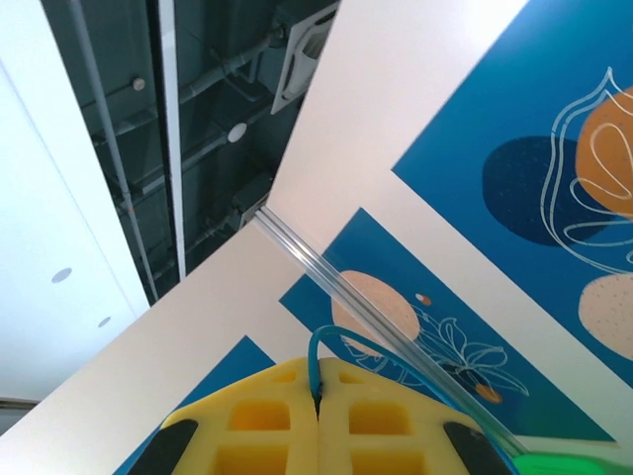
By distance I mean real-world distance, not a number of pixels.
Input: Can you measure point (351,325) to point (372,197)?
Output: 37.3 cm.
Input: How far is it from point (36,373) over to point (222,57)?
Output: 297.0 cm.
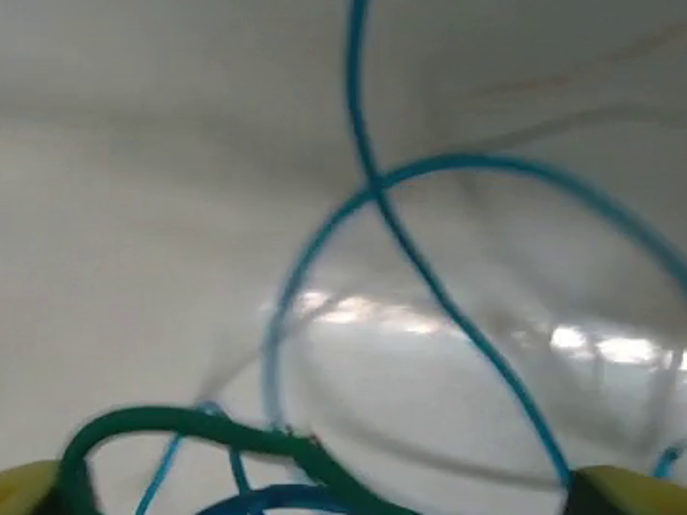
Input: Can you measure point (215,496) to point (588,448)?
Output: 7.7 cm.
Input: How far is it from point (444,123) over to point (245,211)?
Output: 3.8 cm.
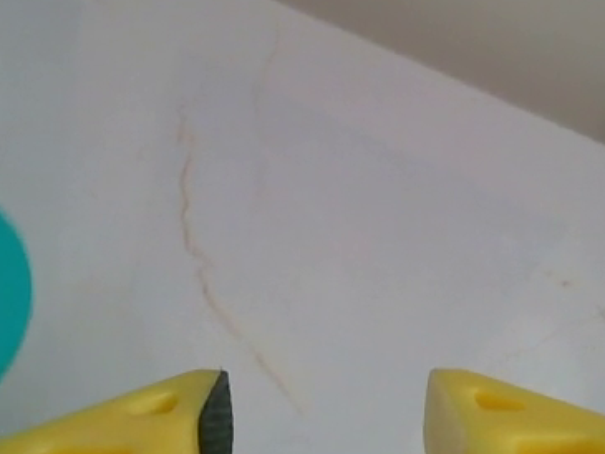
Input: Can you measure point (541,448) to point (262,403)?
Output: 17.6 cm.
Input: How far is it from point (78,33) over to point (411,249)?
Output: 23.0 cm.
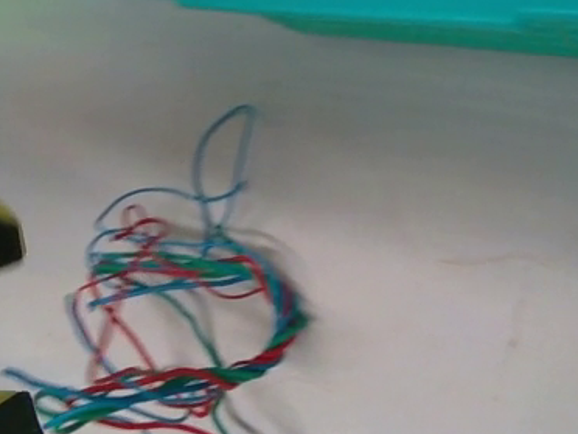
Input: Can you measure point (53,297) to point (353,98)?
Output: 23.0 cm.
Input: How far is it from point (473,203) over to point (257,10)?
Output: 12.3 cm.
